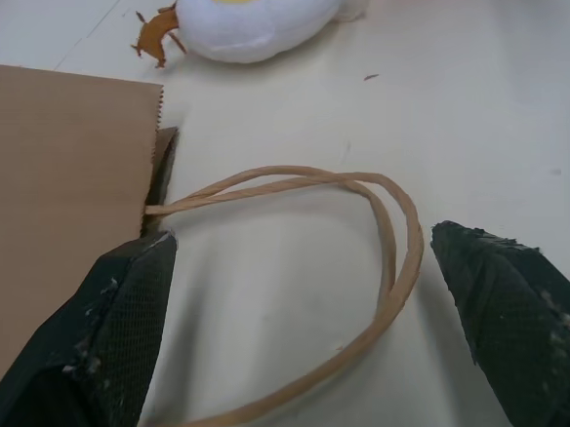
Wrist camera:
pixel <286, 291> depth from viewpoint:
12.4 cm
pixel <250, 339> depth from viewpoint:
11.7 cm
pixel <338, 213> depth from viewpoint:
13.6 cm
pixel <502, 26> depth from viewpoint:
17.3 cm
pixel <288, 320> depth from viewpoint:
11.8 cm
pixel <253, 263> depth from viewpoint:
13.3 cm
